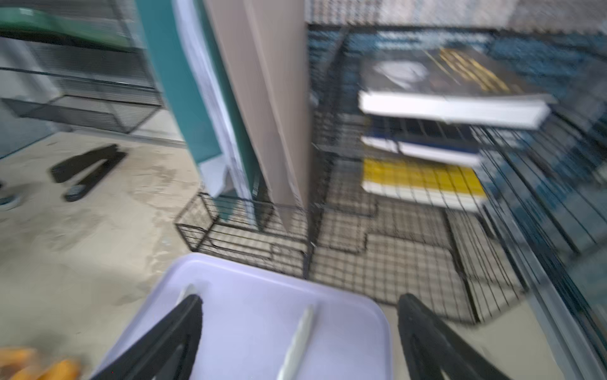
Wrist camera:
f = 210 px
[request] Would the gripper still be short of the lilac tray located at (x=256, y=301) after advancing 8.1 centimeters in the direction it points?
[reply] yep
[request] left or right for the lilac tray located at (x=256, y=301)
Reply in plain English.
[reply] Measured against the claw, the lilac tray located at (x=256, y=301) lies left.
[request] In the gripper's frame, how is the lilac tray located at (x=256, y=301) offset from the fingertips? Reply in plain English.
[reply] In the tool frame, the offset from the fingertips to the lilac tray located at (x=256, y=301) is 6.2 centimeters to the left, 17.1 centimeters down and 13.4 centimeters forward.
